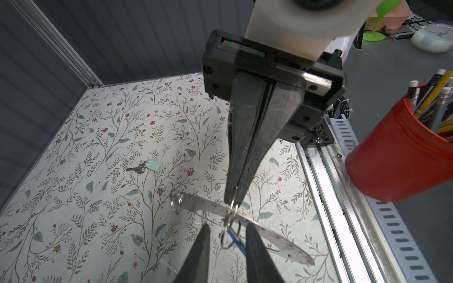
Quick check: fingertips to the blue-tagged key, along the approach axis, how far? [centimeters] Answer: about 27 centimeters
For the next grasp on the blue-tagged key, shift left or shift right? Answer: left
